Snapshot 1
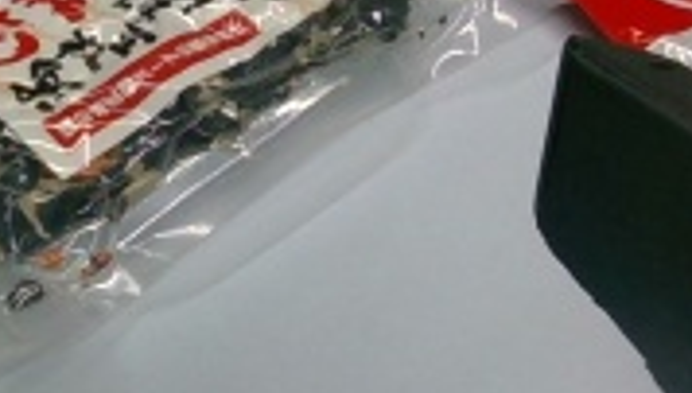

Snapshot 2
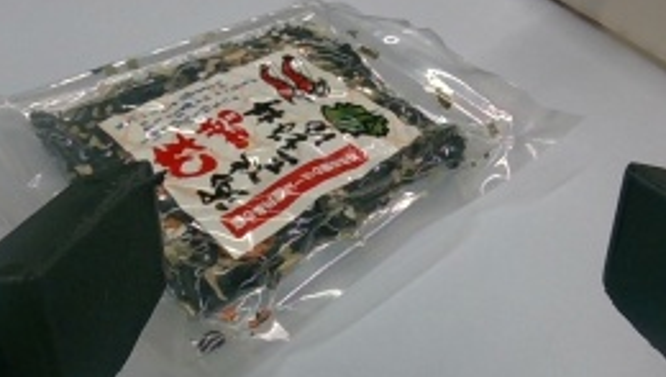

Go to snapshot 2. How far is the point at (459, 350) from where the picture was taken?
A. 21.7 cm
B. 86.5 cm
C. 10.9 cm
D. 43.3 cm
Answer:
A. 21.7 cm
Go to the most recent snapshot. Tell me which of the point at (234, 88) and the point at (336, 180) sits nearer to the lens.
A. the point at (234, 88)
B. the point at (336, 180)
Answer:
B. the point at (336, 180)
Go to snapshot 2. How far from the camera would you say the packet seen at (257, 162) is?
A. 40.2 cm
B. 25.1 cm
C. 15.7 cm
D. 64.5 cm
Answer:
B. 25.1 cm
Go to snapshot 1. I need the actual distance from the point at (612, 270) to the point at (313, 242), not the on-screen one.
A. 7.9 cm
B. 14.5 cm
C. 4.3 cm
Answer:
B. 14.5 cm
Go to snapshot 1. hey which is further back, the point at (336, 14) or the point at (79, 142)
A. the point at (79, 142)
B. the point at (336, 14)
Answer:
B. the point at (336, 14)
